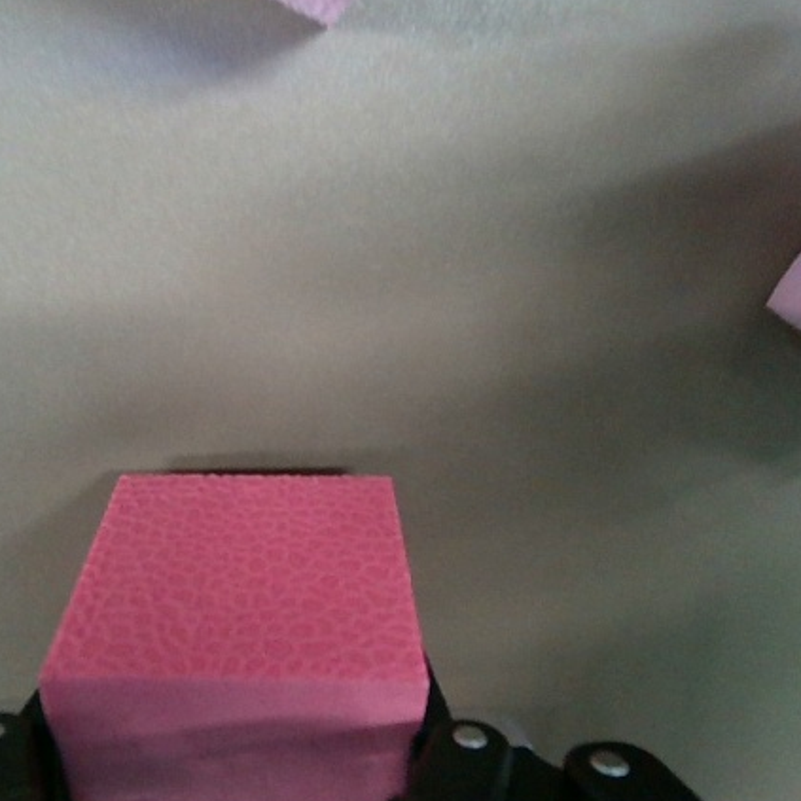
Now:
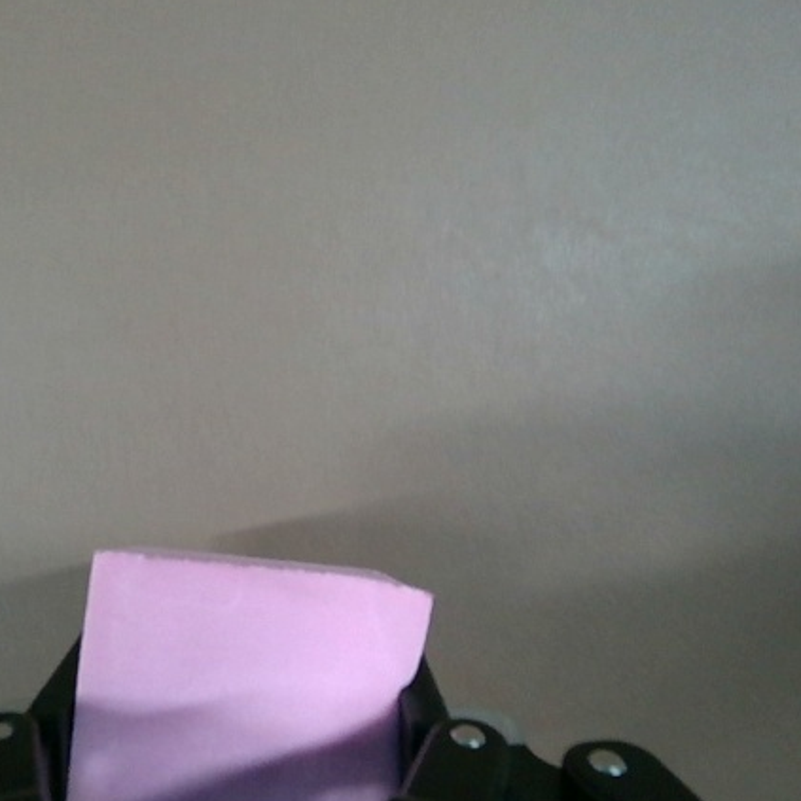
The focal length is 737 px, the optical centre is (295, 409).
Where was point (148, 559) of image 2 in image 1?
moved
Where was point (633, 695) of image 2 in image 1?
[726, 99]
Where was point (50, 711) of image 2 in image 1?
on the gripper
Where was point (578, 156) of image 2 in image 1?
out of view
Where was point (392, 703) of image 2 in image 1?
moved
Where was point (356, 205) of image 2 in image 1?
out of view
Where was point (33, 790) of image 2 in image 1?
on the gripper
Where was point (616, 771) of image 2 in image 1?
on the gripper
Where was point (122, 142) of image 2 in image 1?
out of view
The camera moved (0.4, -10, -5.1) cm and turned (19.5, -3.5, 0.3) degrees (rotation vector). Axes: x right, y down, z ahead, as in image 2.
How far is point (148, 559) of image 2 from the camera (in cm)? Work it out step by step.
Match in image 1: it moved, so can't triangulate
Depth by eye ~ 12.3 cm
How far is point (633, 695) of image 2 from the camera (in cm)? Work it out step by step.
Match in image 1: (726, 99)
Lens distortion: small
Corrected for the turn = (726, 99) rotated by (-19.5, 3.5, -0.3) degrees = (750, 358)
Parallax in y = 358 - 695 = -337 px
Pixels from centre = 358 - 409 = -51 px
Depth = (focal length * move down - pixels from centre * move ahead) / parallax = (737 * (-10) - (-51) * (-5.1)) / (-337) = (-7370 - 260.1) / (-337) = -7630.1 / (-337) = 22.6 cm
